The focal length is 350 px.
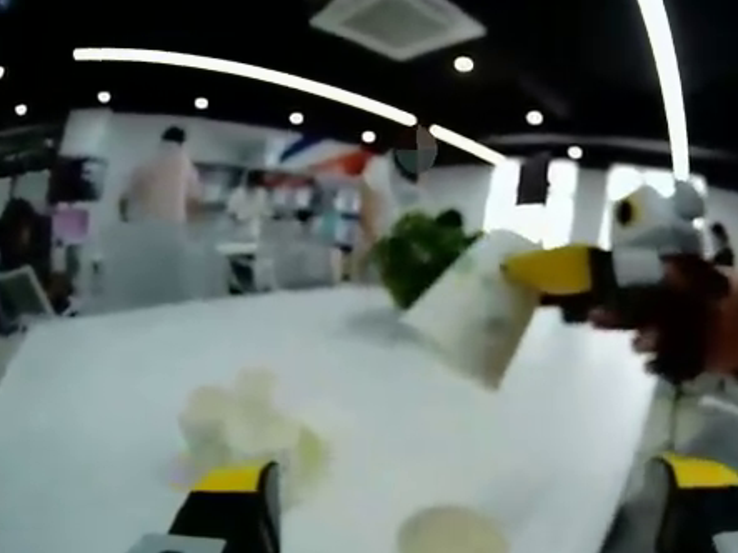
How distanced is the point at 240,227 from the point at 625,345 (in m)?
5.097

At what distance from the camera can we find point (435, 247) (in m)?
0.829

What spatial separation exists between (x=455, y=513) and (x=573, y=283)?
16.3 cm

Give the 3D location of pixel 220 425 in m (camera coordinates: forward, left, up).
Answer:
(0.312, 0.157, -0.140)

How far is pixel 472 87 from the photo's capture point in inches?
148.04

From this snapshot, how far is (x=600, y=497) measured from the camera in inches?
10.90

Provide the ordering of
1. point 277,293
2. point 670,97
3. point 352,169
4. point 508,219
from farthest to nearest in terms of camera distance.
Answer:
point 352,169 → point 508,219 → point 670,97 → point 277,293

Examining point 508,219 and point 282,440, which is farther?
point 508,219

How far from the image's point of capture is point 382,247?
916 mm

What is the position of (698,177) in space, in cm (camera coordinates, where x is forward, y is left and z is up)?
(330.2, -453.9, 164.5)

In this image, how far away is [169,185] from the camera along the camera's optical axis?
2187mm

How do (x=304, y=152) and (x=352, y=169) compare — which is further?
(x=352, y=169)

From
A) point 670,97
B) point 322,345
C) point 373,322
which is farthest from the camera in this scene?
point 670,97

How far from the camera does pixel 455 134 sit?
5.267 metres

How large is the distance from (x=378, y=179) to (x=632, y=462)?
1521mm

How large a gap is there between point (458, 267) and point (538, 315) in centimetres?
118.0

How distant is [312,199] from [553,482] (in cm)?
563.3

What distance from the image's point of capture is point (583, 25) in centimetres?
192.3

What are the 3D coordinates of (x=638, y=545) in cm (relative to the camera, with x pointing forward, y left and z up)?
(18.2, -23.1, -24.8)

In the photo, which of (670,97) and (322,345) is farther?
(670,97)

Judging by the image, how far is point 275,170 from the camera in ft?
17.706

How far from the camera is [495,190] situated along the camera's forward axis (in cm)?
583.9

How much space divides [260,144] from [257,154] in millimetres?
177
